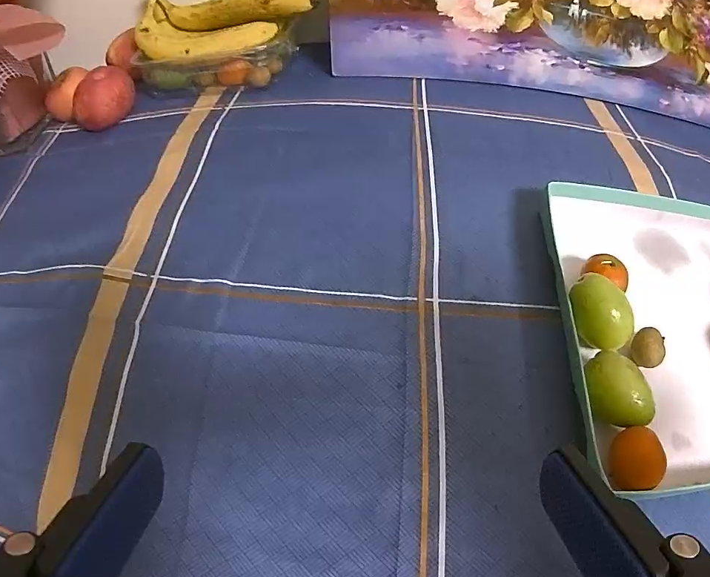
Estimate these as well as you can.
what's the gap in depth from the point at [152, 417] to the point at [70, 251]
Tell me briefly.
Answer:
Just about 3.2 inches.
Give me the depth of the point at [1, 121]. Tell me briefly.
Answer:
About 15.7 inches.
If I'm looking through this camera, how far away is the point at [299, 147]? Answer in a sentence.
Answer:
It's 15.2 inches away.
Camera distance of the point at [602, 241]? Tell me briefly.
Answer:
Around 12.5 inches.
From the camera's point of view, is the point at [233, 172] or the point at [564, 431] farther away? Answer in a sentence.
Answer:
The point at [233, 172] is the more distant one.
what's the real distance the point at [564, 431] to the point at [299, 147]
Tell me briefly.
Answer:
About 12.1 inches apart.
